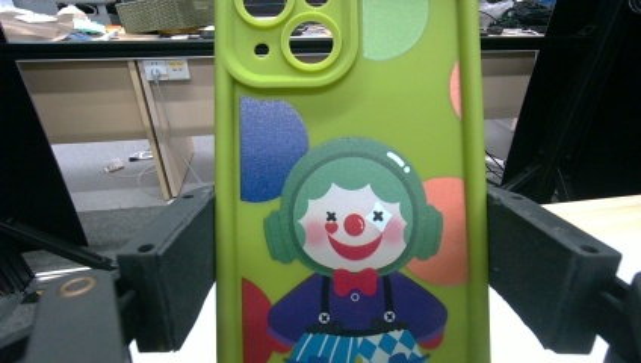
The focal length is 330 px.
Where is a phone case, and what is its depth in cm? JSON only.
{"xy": [353, 245], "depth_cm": 8.1}
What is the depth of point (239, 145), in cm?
8.1
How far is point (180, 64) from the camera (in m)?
1.425
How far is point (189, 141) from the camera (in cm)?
214.9
